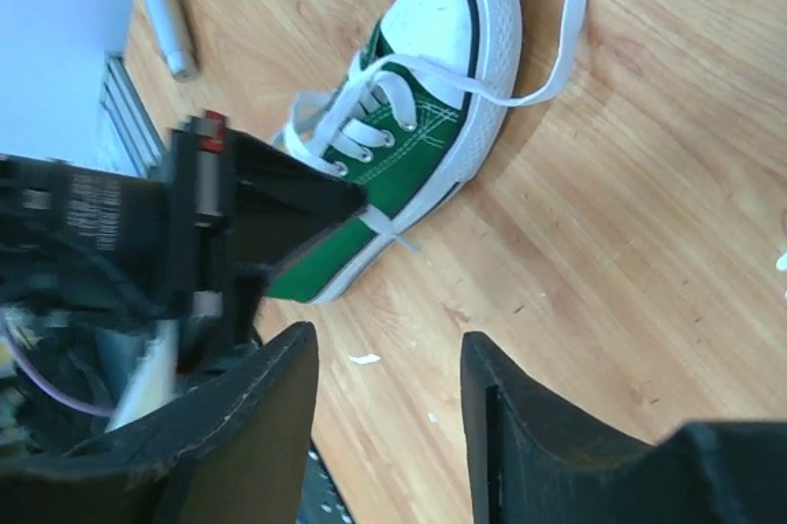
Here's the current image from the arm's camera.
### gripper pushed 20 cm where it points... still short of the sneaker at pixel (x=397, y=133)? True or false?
false

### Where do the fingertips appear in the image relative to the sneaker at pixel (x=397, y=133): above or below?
below

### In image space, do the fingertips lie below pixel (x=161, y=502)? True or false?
false

